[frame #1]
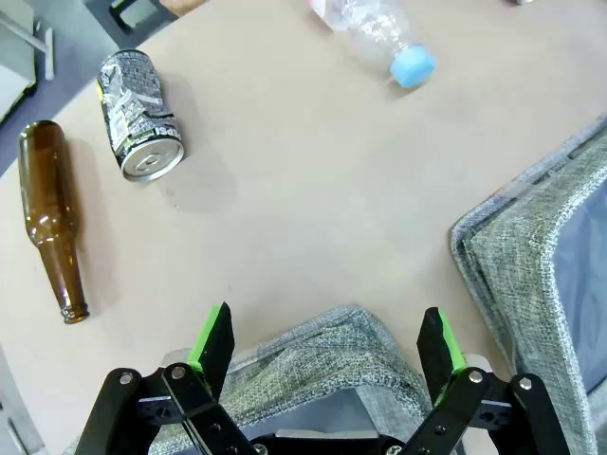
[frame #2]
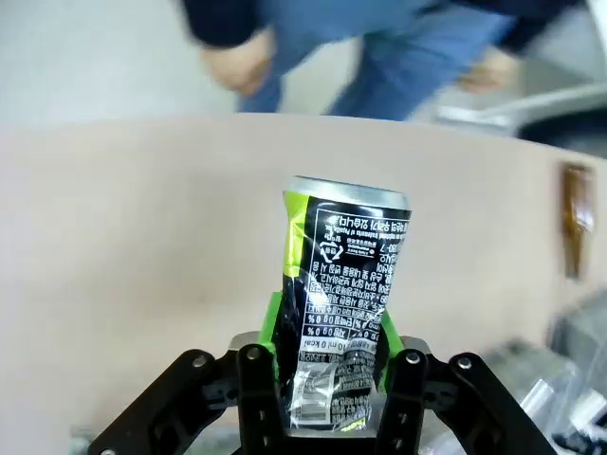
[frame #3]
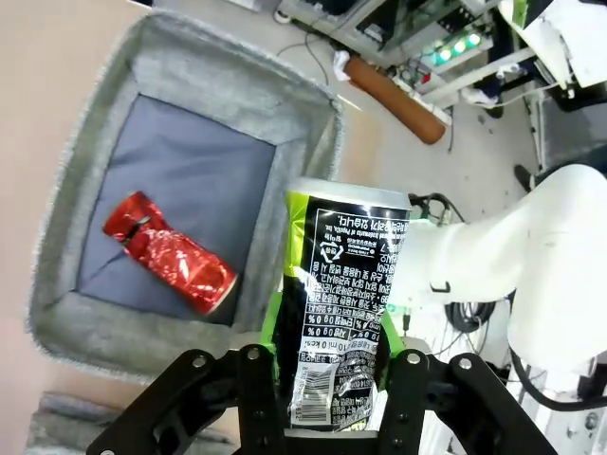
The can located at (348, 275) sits 11.6 centimeters from the camera.
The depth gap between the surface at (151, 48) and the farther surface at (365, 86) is 119.5 centimeters.
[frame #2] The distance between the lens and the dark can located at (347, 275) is 11.9 centimeters.
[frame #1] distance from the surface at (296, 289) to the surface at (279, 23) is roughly 23.4 centimeters
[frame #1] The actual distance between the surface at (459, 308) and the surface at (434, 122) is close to 13.8 centimeters.
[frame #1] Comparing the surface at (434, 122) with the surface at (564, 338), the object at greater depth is the surface at (434, 122).
